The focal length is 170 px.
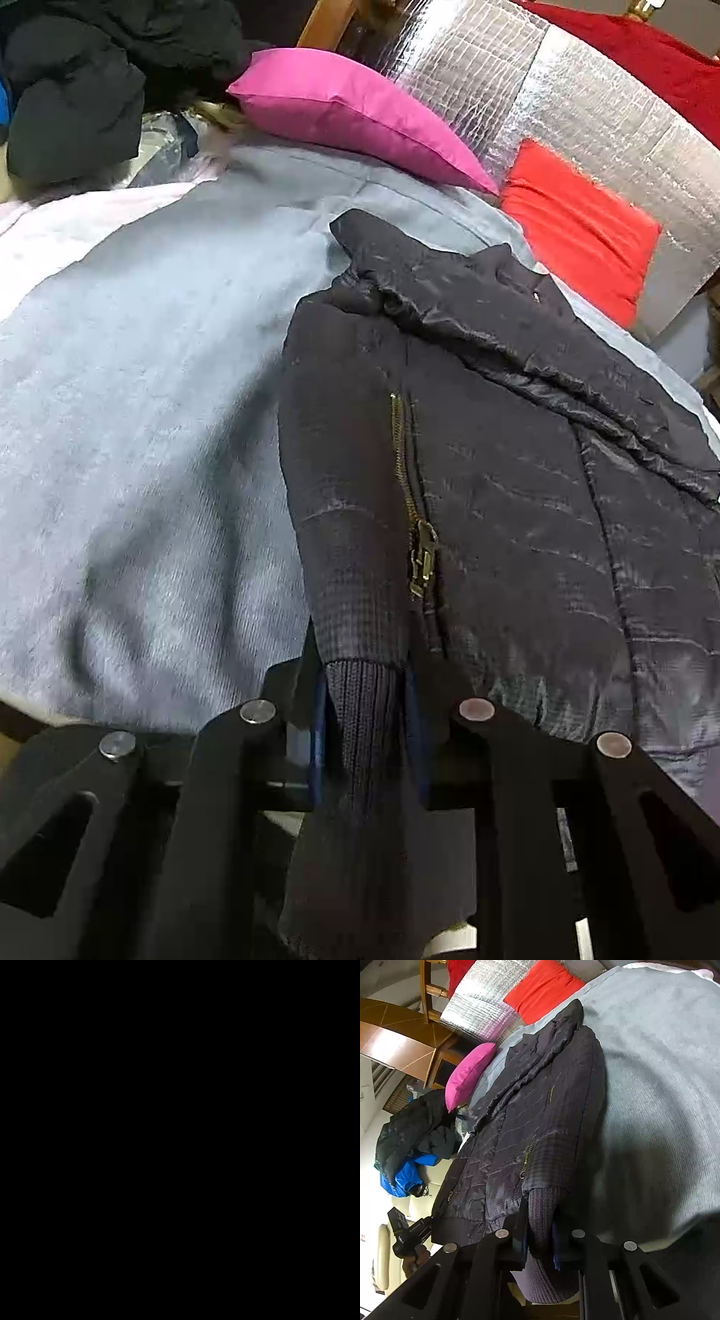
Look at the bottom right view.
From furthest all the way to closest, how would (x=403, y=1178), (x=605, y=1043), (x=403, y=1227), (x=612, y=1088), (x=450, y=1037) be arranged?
(x=450, y=1037) → (x=403, y=1178) → (x=403, y=1227) → (x=605, y=1043) → (x=612, y=1088)

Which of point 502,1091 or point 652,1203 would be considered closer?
point 652,1203

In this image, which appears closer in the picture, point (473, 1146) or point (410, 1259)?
point (410, 1259)

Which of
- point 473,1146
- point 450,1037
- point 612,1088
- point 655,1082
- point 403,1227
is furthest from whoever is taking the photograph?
point 450,1037

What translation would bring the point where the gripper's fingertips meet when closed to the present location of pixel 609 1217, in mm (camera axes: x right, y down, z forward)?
(62, 18, 3)

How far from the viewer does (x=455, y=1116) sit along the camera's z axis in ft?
2.902

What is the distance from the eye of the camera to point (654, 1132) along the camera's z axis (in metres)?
0.122

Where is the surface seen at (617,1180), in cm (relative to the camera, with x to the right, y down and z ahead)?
(6.9, 3.5, 13.8)

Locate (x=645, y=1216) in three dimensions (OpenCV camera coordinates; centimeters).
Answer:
(8.6, 5.9, 10.7)

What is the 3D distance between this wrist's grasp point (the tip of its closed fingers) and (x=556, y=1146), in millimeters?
45

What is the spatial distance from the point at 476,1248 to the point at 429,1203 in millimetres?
882

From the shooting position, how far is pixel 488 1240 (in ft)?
0.240

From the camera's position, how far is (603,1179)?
14.7 cm

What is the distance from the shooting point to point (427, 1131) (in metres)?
0.746

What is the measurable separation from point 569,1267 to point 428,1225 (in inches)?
16.04

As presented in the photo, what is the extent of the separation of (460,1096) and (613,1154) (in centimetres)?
78.9

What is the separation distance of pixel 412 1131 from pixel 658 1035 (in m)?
0.985

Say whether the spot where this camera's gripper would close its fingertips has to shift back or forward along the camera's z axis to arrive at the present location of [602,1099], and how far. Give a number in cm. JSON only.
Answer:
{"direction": "forward", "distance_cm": 4.7}

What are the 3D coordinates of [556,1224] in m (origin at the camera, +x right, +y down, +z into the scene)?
(0.010, 0.050, 0.092)

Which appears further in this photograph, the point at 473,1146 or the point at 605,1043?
the point at 473,1146

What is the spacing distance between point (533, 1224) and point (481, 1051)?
76.2cm

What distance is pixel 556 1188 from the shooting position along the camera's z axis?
106 mm

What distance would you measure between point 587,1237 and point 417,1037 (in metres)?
1.351

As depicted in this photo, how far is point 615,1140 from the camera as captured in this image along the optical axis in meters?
0.152

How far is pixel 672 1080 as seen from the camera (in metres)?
0.119

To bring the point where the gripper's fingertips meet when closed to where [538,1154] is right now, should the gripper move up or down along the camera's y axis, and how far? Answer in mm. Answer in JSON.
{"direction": "up", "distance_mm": 38}

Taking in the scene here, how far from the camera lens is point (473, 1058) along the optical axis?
0.671m
